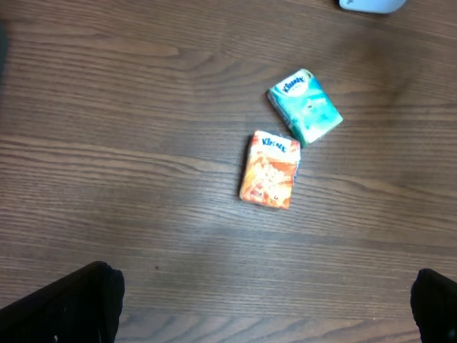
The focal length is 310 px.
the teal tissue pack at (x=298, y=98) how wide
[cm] approx. 5.3 centimetres
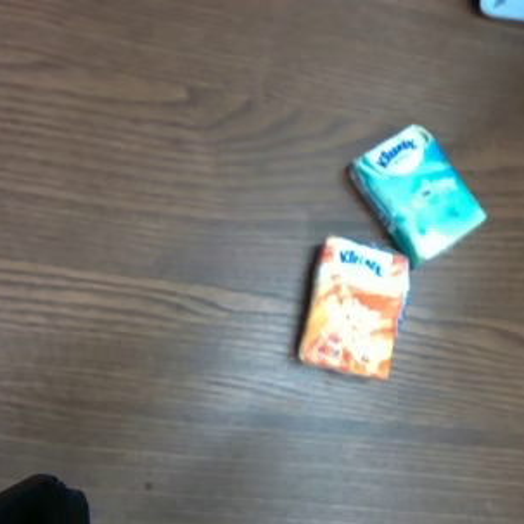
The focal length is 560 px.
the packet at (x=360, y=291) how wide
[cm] approx. 5.2 centimetres
